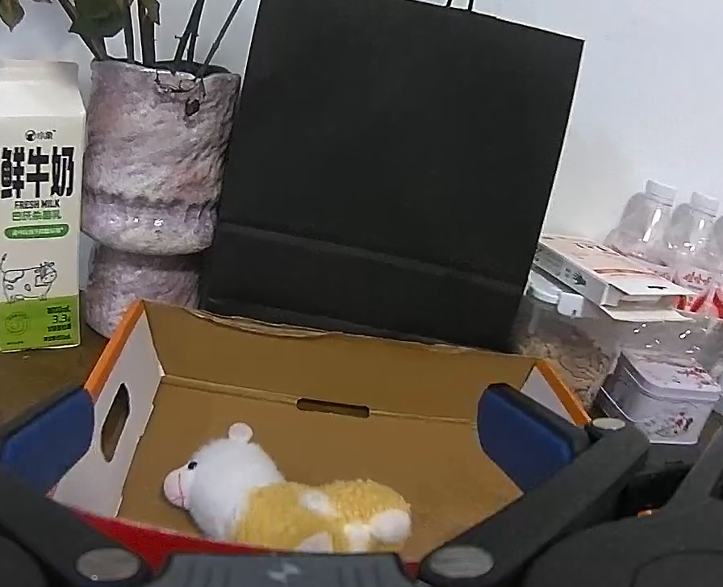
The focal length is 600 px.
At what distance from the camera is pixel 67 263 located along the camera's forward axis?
435mm

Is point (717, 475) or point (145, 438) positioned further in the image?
point (145, 438)

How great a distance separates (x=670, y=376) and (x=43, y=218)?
56.7cm

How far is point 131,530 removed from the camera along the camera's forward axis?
23.1 centimetres

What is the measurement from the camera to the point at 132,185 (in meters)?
0.426

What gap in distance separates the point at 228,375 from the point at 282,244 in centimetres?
11.1

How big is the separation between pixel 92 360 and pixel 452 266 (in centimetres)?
30.2

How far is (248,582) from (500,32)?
1.426 ft

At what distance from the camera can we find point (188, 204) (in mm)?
452

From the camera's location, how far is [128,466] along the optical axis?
0.350 m

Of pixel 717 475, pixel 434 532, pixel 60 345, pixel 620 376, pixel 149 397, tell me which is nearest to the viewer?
pixel 717 475

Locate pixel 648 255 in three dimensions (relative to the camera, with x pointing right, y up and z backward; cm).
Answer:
(30.0, 3.4, -57.7)

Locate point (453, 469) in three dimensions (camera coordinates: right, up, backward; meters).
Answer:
(0.072, -0.134, -0.443)

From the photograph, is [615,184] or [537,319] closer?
[537,319]

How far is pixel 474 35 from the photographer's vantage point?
0.415m

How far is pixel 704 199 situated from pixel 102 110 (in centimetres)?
57.7

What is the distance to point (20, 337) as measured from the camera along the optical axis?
433mm

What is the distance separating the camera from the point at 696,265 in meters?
0.577

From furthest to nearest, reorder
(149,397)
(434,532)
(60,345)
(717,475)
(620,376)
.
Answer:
(620,376), (60,345), (149,397), (434,532), (717,475)

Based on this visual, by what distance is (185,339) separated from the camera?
1.460ft

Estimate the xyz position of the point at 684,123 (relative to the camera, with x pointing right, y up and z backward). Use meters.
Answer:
(0.344, 0.167, -0.549)

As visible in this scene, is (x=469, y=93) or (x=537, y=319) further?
(x=537, y=319)

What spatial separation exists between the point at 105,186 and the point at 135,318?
108mm
